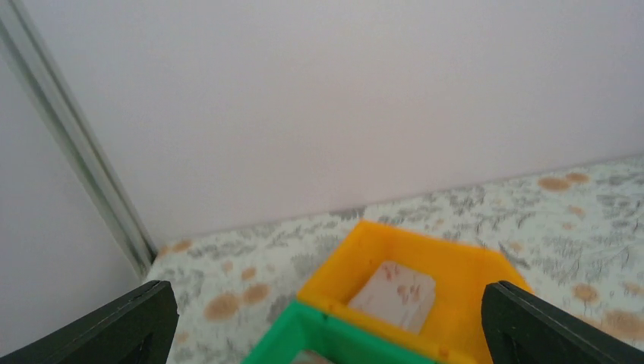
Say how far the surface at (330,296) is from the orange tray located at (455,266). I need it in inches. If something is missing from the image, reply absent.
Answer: 4.7 inches
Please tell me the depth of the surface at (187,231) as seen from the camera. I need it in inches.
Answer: 20.3 inches
